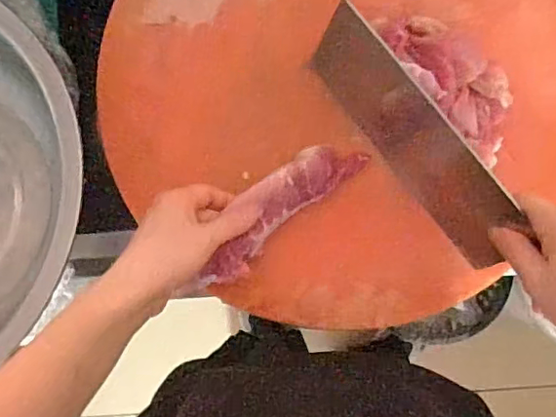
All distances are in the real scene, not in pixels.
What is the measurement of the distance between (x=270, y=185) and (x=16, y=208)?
250mm

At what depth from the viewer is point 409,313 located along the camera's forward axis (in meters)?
0.47

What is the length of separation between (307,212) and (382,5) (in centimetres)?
20.0

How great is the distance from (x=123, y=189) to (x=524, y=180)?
13.57 inches

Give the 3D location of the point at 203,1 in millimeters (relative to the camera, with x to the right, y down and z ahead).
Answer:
(-67, -186, 498)

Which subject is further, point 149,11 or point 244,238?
point 149,11

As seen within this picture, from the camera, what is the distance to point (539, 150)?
0.47m

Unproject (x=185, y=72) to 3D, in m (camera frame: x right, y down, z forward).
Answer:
(-0.083, -0.122, 0.498)

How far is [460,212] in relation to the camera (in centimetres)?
46.4

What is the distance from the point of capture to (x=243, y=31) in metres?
0.50

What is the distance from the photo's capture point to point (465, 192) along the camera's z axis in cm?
46.1

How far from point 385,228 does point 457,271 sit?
69mm

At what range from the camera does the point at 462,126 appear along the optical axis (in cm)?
46.1

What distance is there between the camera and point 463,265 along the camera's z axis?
0.47 meters

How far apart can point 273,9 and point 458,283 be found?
0.29 m

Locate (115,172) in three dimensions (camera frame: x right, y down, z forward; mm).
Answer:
(-142, -31, 485)

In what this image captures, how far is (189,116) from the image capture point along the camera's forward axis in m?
0.50

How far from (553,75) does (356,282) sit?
24.6 centimetres

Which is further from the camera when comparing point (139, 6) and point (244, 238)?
point (139, 6)

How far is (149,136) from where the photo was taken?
1.613ft

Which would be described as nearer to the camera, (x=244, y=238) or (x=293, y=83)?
(x=244, y=238)
